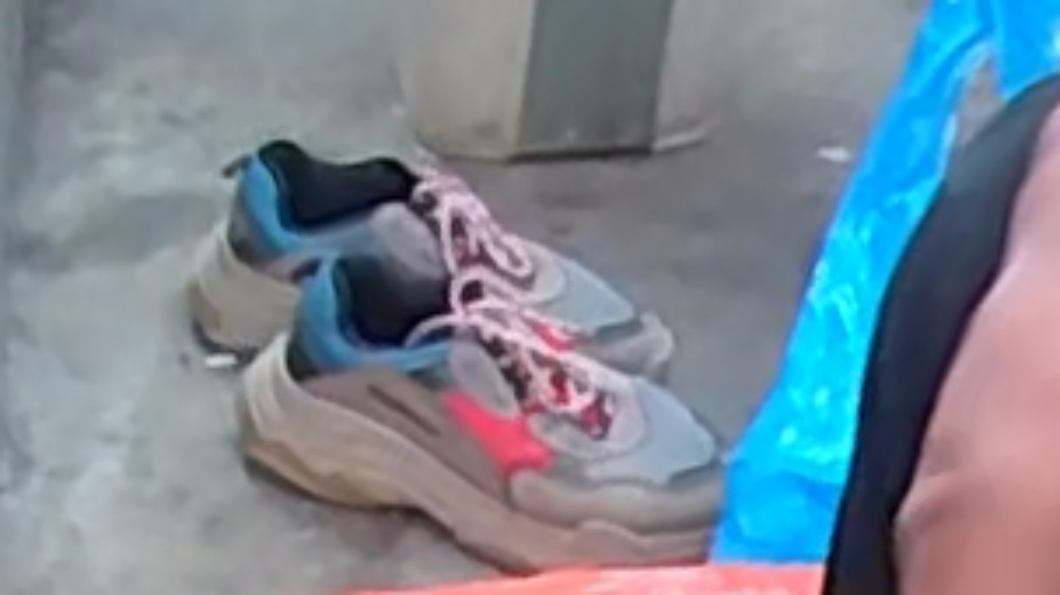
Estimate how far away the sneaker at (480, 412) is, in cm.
114.6
